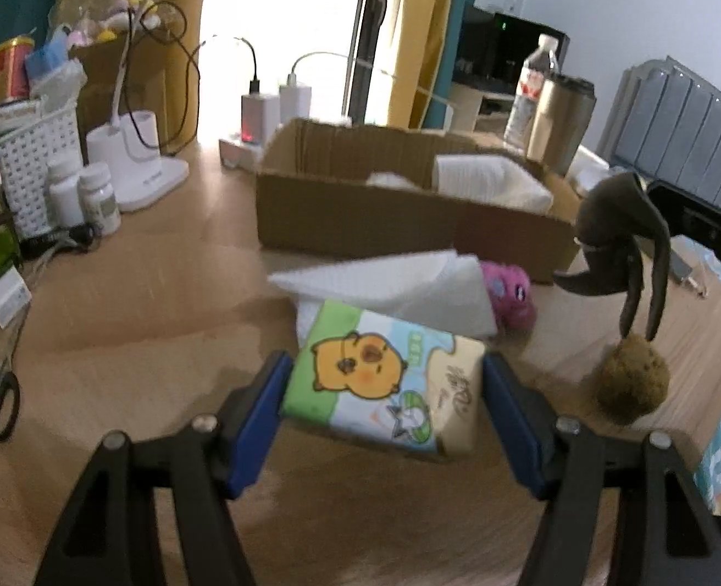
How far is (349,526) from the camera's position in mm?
126

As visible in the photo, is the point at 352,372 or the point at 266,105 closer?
the point at 352,372

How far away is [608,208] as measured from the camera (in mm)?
114

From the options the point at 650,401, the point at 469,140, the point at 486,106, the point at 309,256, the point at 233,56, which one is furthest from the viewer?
the point at 233,56

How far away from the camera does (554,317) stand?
0.772ft

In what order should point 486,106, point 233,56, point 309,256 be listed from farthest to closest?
point 233,56, point 486,106, point 309,256

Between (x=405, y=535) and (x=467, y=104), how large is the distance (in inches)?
55.09

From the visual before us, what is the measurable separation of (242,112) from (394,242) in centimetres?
24.8

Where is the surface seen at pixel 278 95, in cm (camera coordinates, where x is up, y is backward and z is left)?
(21.2, -31.4, 9.3)

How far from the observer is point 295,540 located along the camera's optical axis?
4.63 inches

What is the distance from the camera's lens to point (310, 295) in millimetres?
175

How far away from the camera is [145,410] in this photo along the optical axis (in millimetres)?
148

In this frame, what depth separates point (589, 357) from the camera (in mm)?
209

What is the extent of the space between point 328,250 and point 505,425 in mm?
188

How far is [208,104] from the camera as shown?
171.9 centimetres

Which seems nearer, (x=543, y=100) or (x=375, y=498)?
(x=375, y=498)

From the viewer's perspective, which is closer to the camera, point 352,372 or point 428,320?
point 352,372

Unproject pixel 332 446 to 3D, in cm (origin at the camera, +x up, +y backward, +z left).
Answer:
(-7.6, -15.4, 1.5)

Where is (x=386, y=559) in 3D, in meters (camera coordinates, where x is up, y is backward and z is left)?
(-0.119, -0.115, -0.009)

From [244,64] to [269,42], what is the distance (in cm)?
28.9

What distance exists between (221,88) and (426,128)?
1.391 m

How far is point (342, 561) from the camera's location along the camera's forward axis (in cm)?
11.3

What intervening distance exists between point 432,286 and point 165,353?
160mm
